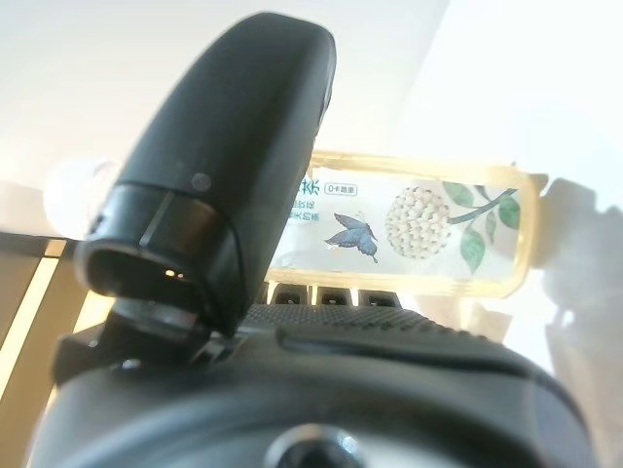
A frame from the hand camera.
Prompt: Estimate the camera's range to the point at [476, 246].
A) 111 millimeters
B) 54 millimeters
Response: A) 111 millimeters

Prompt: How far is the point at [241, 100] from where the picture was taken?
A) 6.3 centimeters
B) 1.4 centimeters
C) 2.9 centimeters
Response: A) 6.3 centimeters

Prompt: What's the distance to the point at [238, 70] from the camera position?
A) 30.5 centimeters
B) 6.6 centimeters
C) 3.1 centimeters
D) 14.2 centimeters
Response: B) 6.6 centimeters

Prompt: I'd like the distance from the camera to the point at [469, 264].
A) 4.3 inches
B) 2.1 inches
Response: A) 4.3 inches

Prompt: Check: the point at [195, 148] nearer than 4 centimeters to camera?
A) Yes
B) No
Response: B) No

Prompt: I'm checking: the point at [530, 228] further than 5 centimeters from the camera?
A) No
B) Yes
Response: B) Yes

